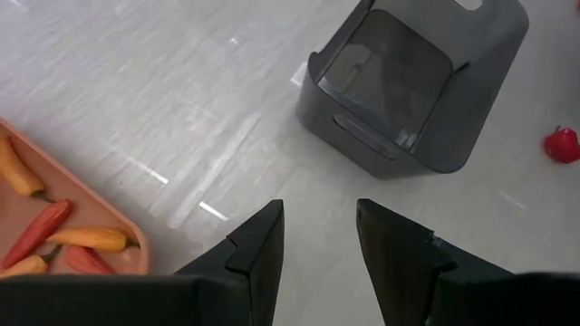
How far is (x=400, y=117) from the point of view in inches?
12.00

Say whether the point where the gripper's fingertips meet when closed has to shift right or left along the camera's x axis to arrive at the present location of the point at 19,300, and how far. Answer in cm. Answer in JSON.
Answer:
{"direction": "left", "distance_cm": 4.3}

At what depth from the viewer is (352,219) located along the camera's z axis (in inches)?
10.72

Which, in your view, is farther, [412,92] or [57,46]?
[412,92]

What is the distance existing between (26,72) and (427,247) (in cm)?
32.5

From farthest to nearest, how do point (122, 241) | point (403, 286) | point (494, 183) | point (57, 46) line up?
1. point (494, 183)
2. point (57, 46)
3. point (122, 241)
4. point (403, 286)

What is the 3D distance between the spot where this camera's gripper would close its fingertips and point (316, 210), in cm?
16.0

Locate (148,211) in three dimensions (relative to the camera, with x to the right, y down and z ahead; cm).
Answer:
(-11.8, 3.7, 24.0)

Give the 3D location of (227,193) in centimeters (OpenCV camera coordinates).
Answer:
(-5.7, 2.3, 25.6)

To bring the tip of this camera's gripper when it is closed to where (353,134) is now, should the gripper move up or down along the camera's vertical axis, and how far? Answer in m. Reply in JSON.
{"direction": "up", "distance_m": 0.044}

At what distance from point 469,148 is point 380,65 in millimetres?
144

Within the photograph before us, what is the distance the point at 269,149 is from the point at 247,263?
0.699 ft

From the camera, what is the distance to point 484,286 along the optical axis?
44mm

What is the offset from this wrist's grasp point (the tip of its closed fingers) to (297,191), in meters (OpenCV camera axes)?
(-0.005, 0.004, 0.159)

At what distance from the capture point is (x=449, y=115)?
275 millimetres

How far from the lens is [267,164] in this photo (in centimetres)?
26.8

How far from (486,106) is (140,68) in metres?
0.296

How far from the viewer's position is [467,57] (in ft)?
1.030

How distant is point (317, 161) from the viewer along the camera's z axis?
0.912 ft

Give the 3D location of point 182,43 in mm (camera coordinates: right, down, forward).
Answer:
(-104, -117, 278)

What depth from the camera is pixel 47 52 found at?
252 millimetres

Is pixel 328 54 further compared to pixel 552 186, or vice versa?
pixel 552 186

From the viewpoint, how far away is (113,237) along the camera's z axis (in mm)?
220

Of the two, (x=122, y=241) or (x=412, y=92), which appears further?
(x=412, y=92)

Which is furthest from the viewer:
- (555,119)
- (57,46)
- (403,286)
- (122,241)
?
(555,119)

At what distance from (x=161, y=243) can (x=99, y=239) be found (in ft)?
0.143

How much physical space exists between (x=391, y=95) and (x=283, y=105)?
116 mm
